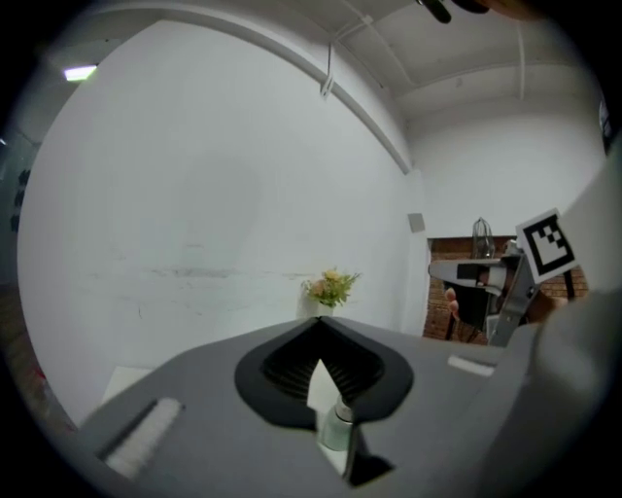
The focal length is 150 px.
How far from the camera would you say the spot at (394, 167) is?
1154 mm

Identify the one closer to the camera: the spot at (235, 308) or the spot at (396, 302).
the spot at (235, 308)

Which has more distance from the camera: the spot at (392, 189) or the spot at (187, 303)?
the spot at (392, 189)

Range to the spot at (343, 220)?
671 mm

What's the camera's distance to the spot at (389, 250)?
994 mm

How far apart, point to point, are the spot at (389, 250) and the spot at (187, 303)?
1134 mm

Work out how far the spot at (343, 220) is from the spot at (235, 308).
562 mm

